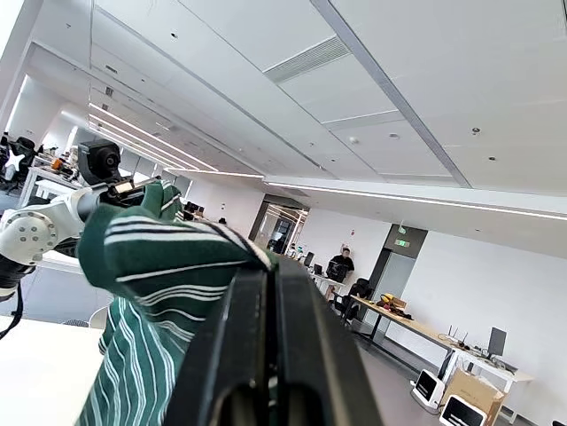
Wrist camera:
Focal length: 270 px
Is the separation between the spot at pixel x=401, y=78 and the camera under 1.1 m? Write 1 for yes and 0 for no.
0
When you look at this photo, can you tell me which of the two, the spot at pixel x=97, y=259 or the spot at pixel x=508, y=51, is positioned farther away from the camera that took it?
spot at pixel x=508, y=51
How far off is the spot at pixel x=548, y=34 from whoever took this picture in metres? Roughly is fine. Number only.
1.3
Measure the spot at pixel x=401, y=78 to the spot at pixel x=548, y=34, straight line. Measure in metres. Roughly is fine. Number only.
0.8
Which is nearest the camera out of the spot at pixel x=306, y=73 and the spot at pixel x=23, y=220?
spot at pixel x=23, y=220
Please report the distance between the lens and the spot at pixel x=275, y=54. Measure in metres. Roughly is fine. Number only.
2.1
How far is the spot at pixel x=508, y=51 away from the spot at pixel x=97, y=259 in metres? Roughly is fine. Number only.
2.1
